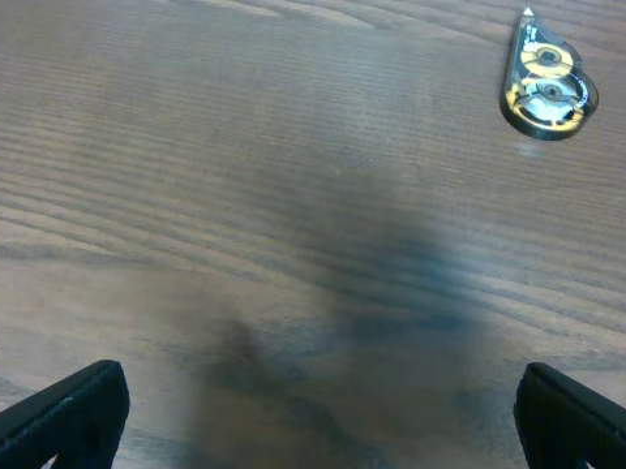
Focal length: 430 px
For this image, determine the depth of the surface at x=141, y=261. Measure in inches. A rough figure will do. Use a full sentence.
Along the camera's viewing axis, the surface at x=141, y=261 is 8 inches out.
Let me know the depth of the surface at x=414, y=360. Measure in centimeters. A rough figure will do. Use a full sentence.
The surface at x=414, y=360 lies at roughly 17 centimeters from the camera.
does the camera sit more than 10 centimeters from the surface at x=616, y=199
yes
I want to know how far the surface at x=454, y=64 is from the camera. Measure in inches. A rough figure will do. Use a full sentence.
The camera sees the surface at x=454, y=64 at a depth of 10 inches.
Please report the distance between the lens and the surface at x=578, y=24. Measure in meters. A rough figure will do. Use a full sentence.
Relative to the camera, the surface at x=578, y=24 sits at a depth of 0.27 meters.
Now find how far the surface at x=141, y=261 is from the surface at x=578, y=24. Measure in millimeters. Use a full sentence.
The actual distance between the surface at x=578, y=24 and the surface at x=141, y=261 is close to 299 millimeters.
